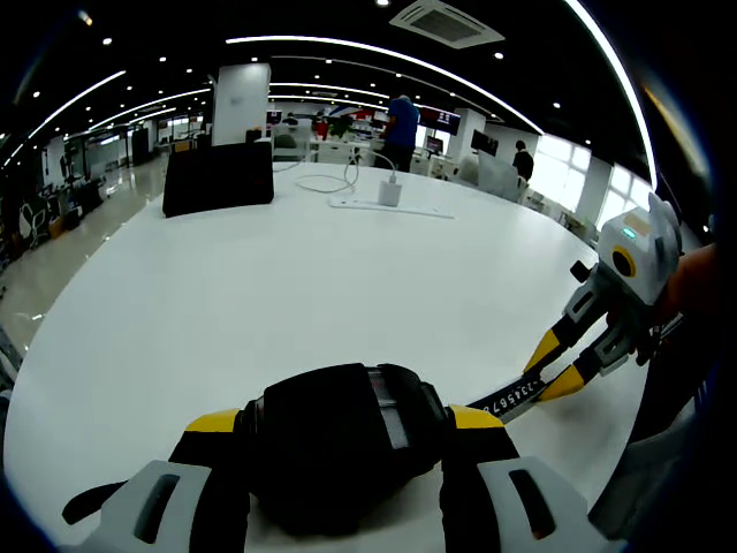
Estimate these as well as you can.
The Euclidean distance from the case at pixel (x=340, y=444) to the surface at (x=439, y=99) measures 7032 millimeters.
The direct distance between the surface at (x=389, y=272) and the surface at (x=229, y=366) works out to 203 millimeters.
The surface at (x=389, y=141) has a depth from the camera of 2428 millimeters.
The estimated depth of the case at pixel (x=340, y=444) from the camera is 55 millimeters.
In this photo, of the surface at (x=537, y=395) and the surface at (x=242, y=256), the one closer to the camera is the surface at (x=537, y=395).
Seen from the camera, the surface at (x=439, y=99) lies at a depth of 4555 millimeters.
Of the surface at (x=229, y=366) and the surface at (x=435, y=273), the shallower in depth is the surface at (x=229, y=366).
